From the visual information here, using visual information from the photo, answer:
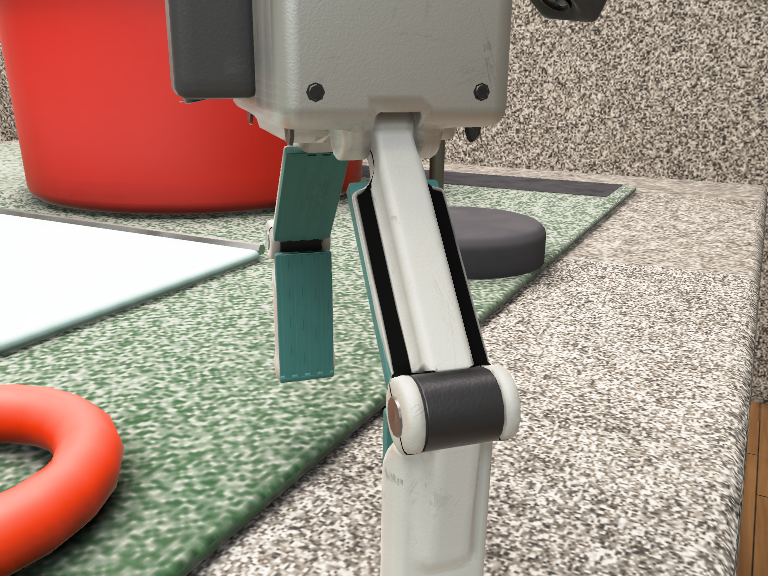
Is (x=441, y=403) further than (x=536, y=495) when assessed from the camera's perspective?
No

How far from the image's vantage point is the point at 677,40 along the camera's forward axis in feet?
6.687

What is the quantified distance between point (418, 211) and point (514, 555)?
0.156 meters

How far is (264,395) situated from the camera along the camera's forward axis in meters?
0.378

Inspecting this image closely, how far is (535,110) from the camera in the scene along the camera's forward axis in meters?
2.268

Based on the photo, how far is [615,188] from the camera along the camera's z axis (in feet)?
3.380

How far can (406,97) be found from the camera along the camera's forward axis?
17.6cm

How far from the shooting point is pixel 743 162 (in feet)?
6.694

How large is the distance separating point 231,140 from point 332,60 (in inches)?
25.77

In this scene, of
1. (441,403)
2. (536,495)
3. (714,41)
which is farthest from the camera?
(714,41)

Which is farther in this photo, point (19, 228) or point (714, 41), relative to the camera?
point (714, 41)

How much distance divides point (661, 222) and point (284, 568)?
0.716 metres

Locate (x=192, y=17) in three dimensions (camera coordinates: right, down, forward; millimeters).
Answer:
(-49, -69, 187)

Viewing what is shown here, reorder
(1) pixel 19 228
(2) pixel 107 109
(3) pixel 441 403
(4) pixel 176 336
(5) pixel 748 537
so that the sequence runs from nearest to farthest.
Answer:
(3) pixel 441 403 < (4) pixel 176 336 < (1) pixel 19 228 < (2) pixel 107 109 < (5) pixel 748 537

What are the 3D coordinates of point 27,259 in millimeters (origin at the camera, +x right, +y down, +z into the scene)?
(-292, -23, 598)

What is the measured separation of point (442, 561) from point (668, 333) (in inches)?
14.74

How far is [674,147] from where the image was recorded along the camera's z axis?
2.112 meters

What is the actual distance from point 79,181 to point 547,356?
1.930 feet

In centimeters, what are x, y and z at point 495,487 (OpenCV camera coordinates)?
(4.8, 8.5, 31.3)

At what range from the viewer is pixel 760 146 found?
2011 millimetres

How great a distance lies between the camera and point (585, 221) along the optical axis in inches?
31.97

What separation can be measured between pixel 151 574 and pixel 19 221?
0.601 metres

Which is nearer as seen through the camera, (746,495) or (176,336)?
(176,336)
